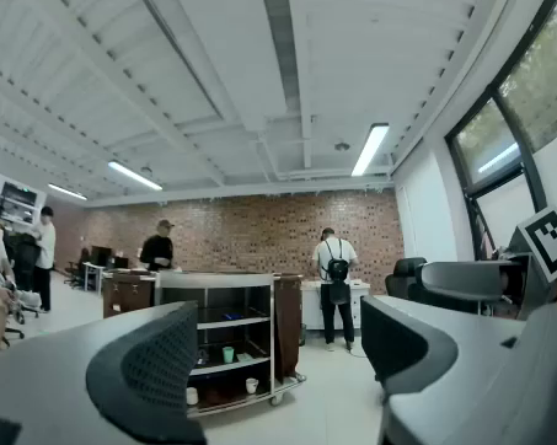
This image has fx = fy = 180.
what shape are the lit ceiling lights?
They are long, thin rectangular strips.

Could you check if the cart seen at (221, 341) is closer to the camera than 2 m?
yes

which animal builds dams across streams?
the beaver

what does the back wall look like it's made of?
It looks like it's made of brick.

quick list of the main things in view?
cart, cups, people, desks, chairs, windows, ceiling lights

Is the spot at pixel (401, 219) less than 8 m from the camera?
yes

